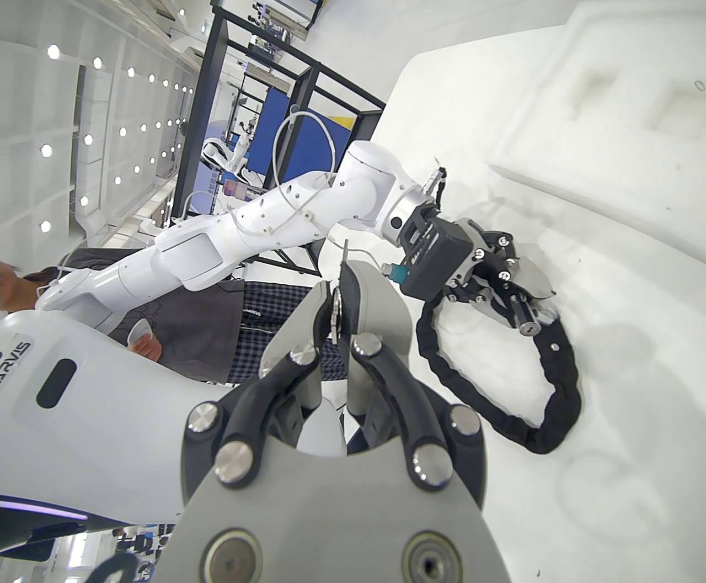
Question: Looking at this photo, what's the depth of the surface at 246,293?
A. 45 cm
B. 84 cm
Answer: B

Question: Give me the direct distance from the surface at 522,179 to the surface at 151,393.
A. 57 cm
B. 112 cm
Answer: A

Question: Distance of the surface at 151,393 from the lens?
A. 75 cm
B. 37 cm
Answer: B

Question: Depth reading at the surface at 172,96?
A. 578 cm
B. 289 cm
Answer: A

